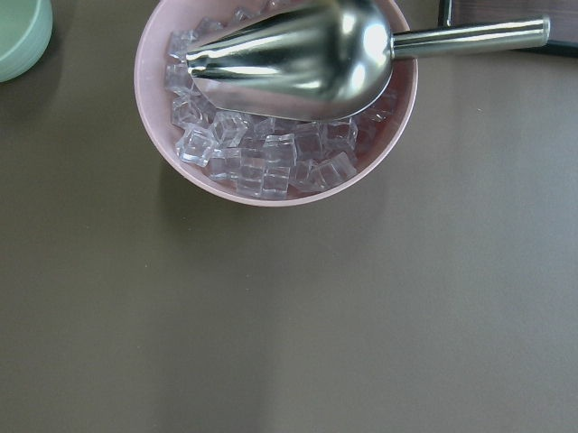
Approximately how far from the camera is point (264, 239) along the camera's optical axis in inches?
14.59

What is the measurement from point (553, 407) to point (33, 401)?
0.433 m

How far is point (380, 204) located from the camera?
373 mm

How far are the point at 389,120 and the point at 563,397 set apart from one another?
0.269 meters

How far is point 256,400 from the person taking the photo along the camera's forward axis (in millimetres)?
348

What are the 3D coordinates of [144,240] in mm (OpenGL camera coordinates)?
(-130, -23, -373)

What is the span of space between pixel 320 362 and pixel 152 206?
202mm

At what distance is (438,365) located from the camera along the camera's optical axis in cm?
34.9

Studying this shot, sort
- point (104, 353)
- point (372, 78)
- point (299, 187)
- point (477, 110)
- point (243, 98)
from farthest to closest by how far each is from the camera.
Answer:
point (477, 110), point (104, 353), point (299, 187), point (243, 98), point (372, 78)

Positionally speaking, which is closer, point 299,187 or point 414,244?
point 299,187

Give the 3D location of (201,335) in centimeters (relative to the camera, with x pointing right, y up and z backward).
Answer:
(-7.6, -10.3, -35.8)

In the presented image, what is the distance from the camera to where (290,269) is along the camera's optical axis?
0.366 m

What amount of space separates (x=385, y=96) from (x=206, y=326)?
0.239 metres

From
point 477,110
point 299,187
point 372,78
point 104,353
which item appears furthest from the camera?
point 477,110

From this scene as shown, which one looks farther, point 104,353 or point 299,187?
point 104,353

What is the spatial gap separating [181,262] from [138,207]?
0.064 m

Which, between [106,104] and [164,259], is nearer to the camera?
[164,259]

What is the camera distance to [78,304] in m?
0.365

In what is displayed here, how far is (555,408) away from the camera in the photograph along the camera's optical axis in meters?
0.341

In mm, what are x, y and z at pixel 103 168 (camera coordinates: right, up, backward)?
(-172, 43, -385)

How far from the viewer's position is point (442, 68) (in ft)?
1.292

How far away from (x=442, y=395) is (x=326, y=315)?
11.5 centimetres

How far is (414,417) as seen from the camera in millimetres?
343
